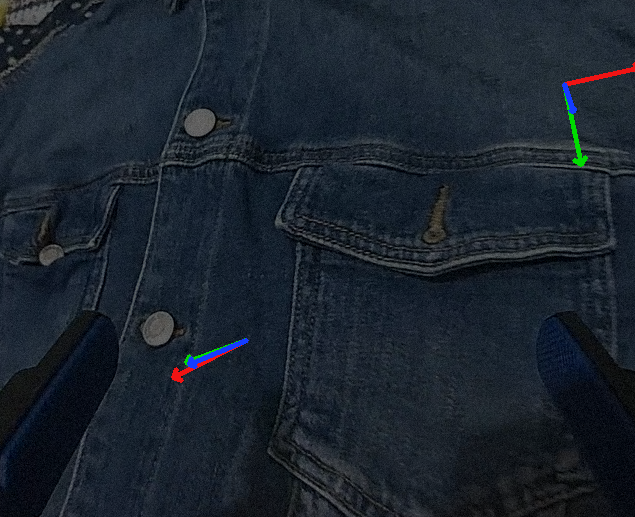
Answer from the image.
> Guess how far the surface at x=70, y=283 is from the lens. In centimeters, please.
24.4
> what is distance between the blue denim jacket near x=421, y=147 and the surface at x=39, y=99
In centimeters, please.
28.4
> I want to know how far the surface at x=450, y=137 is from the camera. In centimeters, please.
20.2
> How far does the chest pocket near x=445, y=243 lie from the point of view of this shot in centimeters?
17.8
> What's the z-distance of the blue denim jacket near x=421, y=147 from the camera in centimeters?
20.3
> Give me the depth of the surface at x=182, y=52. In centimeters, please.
26.4
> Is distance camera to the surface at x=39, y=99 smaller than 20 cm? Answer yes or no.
No
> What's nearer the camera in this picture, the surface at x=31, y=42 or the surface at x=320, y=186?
surface at x=320, y=186
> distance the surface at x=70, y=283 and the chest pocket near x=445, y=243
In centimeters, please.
19.1
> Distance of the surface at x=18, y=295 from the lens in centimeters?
27.2
